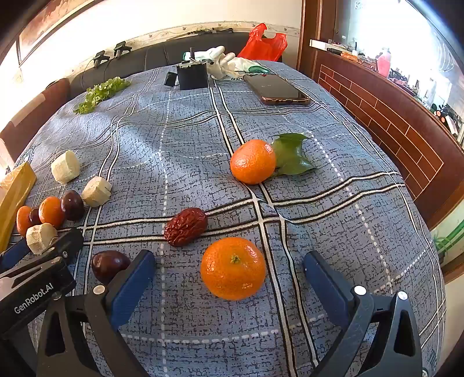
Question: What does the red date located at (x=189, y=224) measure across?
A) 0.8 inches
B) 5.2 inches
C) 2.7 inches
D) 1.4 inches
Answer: A

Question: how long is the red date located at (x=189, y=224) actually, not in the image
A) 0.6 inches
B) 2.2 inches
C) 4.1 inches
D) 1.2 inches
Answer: D

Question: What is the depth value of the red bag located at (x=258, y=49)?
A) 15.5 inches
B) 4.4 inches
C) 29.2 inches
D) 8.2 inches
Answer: C

